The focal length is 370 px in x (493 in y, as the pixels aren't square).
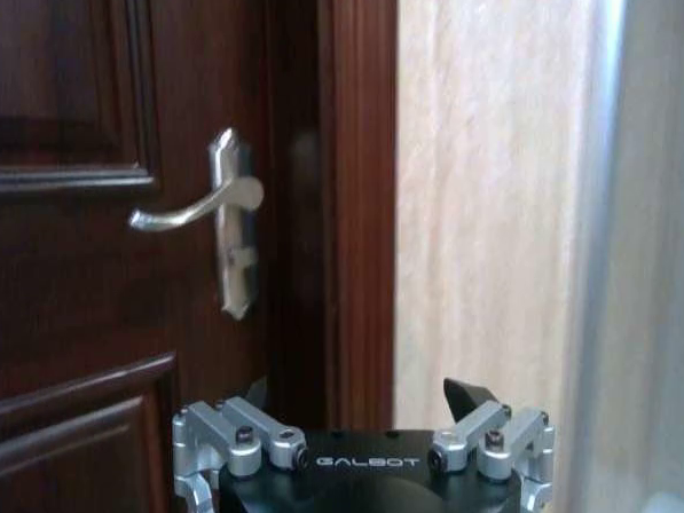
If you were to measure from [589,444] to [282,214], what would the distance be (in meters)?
0.692

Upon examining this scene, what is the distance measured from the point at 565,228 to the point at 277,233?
20.80 inches

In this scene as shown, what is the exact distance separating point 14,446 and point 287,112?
0.321m

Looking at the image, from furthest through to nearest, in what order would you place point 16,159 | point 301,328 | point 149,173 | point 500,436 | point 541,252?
1. point 541,252
2. point 301,328
3. point 149,173
4. point 16,159
5. point 500,436

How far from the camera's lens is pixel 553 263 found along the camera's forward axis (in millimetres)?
651

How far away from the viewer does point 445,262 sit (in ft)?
1.528

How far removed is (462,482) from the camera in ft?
0.394

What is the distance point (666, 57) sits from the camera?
0.621 m

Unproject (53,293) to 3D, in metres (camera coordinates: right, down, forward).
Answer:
(-0.238, 0.023, 0.306)

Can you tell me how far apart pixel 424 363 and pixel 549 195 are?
0.333 metres

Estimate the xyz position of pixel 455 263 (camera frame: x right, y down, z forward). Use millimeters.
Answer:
(145, 7, 479)

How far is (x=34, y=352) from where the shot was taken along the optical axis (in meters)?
0.302

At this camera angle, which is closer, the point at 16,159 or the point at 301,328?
the point at 16,159

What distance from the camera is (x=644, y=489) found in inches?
26.28

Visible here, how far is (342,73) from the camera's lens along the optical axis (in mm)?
341

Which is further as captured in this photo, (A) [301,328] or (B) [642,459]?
(B) [642,459]

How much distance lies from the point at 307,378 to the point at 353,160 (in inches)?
7.10

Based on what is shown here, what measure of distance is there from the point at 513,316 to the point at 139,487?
525mm

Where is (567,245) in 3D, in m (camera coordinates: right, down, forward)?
(0.407, -0.015, 0.679)

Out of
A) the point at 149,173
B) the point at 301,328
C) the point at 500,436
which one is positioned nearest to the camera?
the point at 500,436

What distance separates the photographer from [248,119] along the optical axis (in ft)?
1.288

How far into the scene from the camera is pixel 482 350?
0.537 meters

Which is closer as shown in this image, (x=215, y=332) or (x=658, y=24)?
(x=215, y=332)
